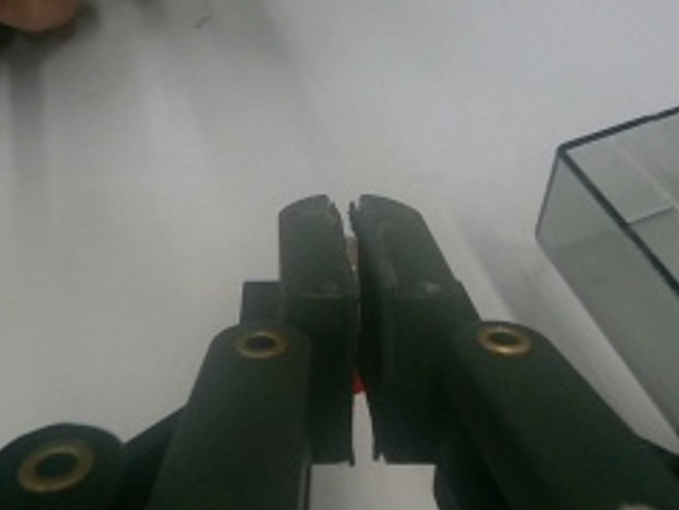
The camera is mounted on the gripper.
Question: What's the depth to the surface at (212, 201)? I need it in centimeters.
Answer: Around 20.3cm

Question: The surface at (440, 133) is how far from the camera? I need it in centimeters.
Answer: Around 21.3cm

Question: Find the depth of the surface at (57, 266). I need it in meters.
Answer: Around 0.192m

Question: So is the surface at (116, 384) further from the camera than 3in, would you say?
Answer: Yes

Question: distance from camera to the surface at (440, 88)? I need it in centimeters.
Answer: Around 22.6cm

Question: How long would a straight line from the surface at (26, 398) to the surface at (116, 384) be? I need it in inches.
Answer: Around 1.0in

